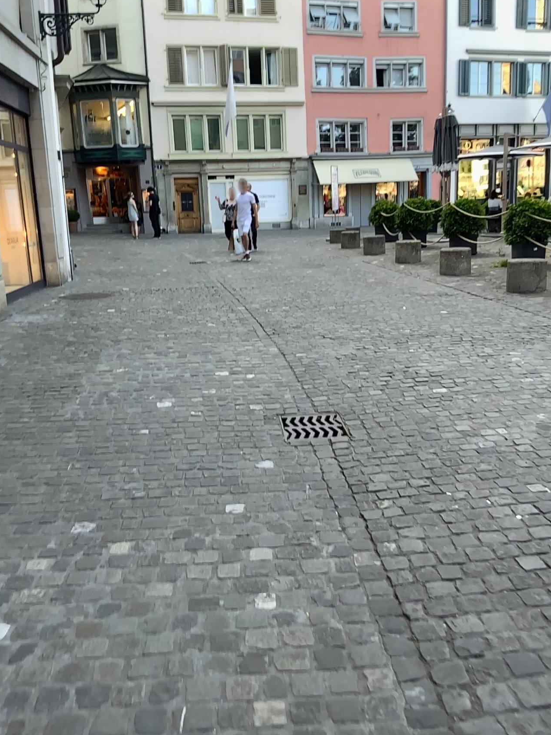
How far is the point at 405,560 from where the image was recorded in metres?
2.54

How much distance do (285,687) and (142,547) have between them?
991mm

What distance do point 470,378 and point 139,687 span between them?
3.50 metres

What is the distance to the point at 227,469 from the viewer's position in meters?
3.47

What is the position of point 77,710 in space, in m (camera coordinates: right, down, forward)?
(-0.51, 0.89, 1.83)

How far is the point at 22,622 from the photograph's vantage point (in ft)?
7.36

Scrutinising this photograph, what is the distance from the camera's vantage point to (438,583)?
237 cm

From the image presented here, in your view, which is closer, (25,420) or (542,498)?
(542,498)

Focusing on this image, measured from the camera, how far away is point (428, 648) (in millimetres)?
2045

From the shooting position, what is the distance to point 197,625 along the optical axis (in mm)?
2192

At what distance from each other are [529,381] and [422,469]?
1.73 meters

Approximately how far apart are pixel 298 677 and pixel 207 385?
3.19 meters

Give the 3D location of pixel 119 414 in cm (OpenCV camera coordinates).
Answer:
(-98, 30, 439)

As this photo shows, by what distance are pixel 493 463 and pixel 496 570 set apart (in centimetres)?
103

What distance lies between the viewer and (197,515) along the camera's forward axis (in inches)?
117

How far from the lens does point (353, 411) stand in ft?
14.2

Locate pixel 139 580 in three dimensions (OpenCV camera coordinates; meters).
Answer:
(-0.48, 0.75, 2.47)

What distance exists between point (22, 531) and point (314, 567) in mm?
1229

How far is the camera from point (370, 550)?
8.61 feet
